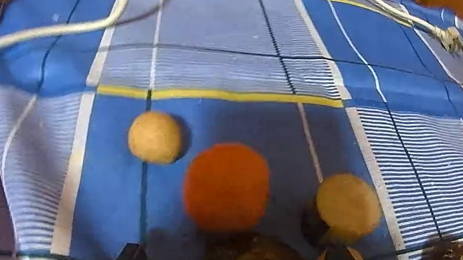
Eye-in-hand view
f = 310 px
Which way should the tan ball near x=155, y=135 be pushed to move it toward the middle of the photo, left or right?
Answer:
Right
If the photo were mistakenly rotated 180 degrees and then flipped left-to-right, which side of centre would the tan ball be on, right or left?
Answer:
Left
